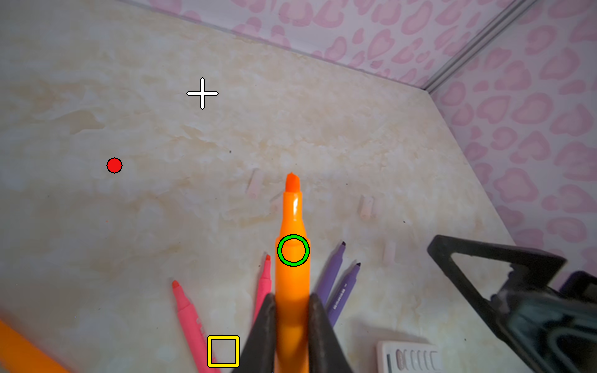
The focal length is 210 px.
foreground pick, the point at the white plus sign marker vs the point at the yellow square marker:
point at the yellow square marker
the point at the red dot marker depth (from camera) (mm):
229
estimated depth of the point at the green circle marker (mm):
79
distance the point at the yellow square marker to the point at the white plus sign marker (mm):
313
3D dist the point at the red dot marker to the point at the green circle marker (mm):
249
